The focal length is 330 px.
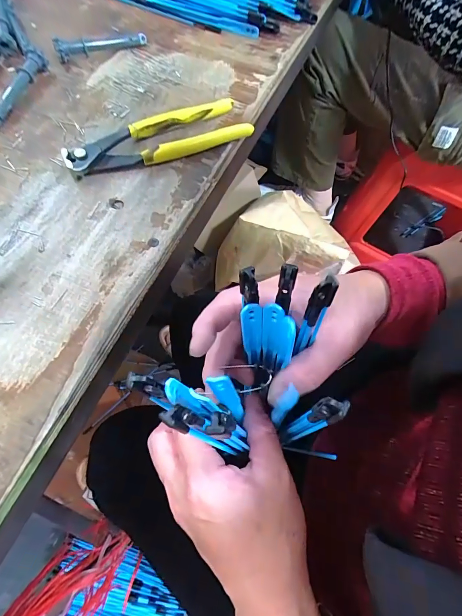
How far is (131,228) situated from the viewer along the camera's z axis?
267mm

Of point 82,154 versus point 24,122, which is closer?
point 82,154

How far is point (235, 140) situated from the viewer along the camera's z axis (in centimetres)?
30.7

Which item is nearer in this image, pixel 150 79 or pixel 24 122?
pixel 24 122

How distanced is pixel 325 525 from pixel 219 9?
0.55 metres

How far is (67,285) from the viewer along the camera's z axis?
9.47 inches

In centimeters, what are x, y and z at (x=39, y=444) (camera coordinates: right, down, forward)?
(-11.5, 8.2, 19.7)

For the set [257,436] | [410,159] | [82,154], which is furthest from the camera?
[410,159]

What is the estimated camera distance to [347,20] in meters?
0.60

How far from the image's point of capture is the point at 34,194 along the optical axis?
0.28 m

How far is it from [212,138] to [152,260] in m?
0.13

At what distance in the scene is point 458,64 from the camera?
1.450ft

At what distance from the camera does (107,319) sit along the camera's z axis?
0.753ft

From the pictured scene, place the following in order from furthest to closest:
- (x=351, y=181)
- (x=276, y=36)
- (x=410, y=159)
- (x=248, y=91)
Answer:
(x=351, y=181)
(x=410, y=159)
(x=276, y=36)
(x=248, y=91)

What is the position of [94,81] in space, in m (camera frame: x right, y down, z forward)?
(-0.143, -0.238, 0.346)

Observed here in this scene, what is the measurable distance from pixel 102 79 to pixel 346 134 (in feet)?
2.86

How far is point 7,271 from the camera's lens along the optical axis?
9.58 inches

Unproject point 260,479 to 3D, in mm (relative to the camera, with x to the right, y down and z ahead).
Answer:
(17, 96, 185)

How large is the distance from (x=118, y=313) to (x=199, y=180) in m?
0.14

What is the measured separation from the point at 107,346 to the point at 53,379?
0.04 meters

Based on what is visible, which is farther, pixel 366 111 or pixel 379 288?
pixel 366 111

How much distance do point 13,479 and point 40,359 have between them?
0.07 m

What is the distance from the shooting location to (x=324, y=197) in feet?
3.10
